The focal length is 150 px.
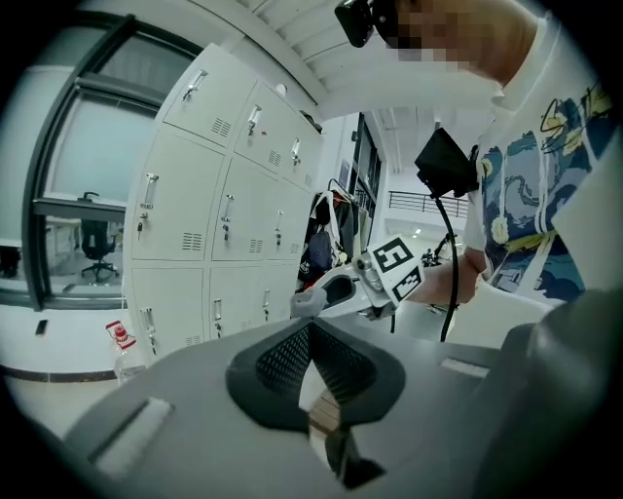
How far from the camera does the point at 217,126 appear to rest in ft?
1.32

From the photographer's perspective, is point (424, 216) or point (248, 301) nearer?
point (248, 301)

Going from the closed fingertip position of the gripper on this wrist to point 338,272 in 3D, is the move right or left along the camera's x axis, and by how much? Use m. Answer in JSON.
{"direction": "right", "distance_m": 0.043}

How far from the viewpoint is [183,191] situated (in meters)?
0.38

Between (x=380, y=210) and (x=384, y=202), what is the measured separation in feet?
1.75

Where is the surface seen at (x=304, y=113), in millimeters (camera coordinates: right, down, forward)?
(-41, -860, 742)

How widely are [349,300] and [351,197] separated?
1.85 m

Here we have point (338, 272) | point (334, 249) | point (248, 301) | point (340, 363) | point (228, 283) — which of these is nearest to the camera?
point (340, 363)

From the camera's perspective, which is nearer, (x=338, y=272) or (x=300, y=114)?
(x=338, y=272)

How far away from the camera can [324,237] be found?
4.541 ft

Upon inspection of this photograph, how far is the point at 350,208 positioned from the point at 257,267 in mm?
1371

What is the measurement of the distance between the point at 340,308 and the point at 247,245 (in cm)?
54.4

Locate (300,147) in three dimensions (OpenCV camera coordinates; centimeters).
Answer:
(-6.1, -59.8, 77.2)

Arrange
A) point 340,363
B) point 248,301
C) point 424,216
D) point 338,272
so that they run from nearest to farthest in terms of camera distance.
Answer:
point 340,363 → point 338,272 → point 248,301 → point 424,216

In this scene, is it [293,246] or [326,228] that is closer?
[293,246]

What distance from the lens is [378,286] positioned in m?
0.22

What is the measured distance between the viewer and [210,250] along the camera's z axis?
0.50 m

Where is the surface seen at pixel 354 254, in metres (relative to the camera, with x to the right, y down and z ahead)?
(0.517, 0.078, 1.674)

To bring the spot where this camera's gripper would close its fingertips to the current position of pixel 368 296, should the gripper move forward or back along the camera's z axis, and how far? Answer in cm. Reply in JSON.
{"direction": "forward", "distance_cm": 11.5}

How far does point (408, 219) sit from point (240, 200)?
5666 mm

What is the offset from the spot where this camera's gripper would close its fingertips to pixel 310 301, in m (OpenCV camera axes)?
(-0.009, 0.019, 0.082)

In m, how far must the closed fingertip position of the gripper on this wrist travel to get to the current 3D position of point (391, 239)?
0.19

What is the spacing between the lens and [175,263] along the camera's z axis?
1.315 feet

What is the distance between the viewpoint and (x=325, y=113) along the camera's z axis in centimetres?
146.4

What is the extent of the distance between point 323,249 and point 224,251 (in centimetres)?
90.9

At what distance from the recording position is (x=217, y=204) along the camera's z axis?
0.49 meters

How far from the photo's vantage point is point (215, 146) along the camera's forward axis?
0.43 m
